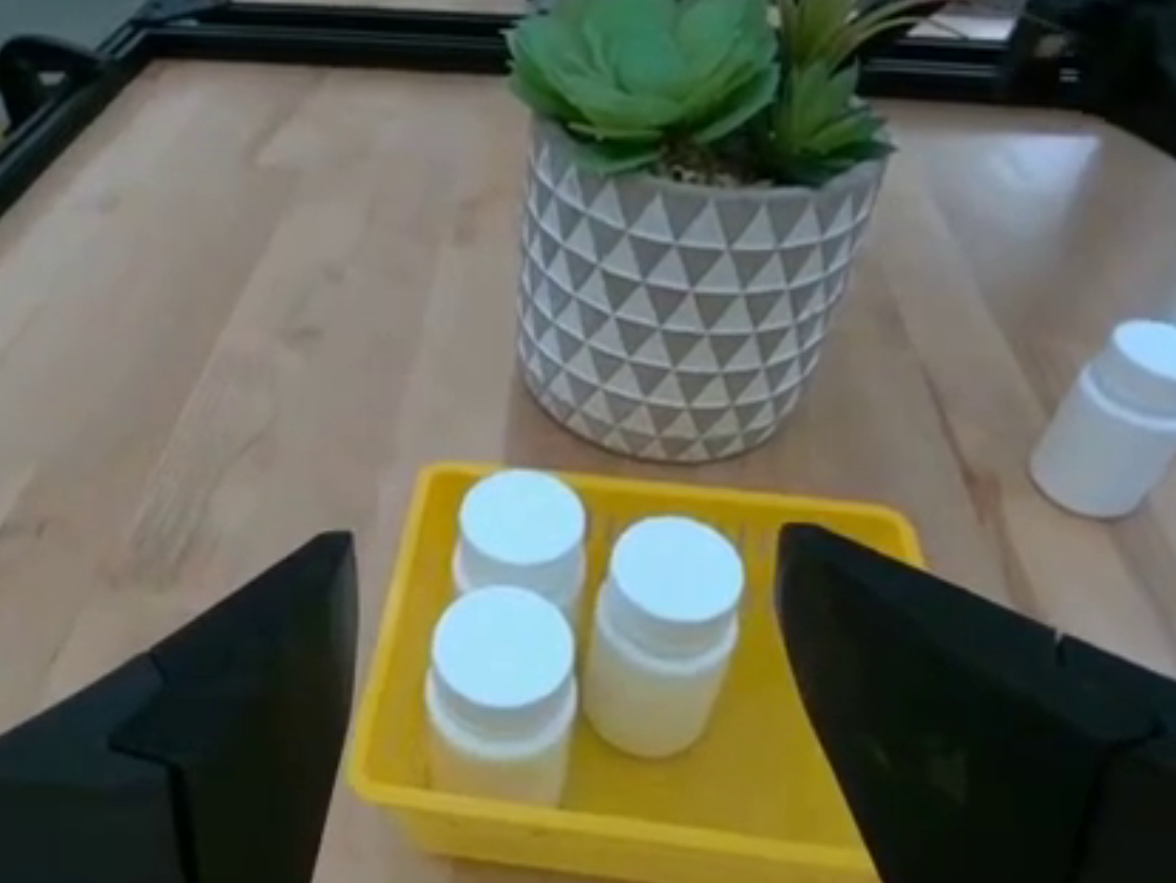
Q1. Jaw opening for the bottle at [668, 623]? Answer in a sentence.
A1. The true width of the bottle at [668, 623] is 38 mm.

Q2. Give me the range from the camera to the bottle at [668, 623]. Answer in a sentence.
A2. The range from the camera to the bottle at [668, 623] is 235 mm.

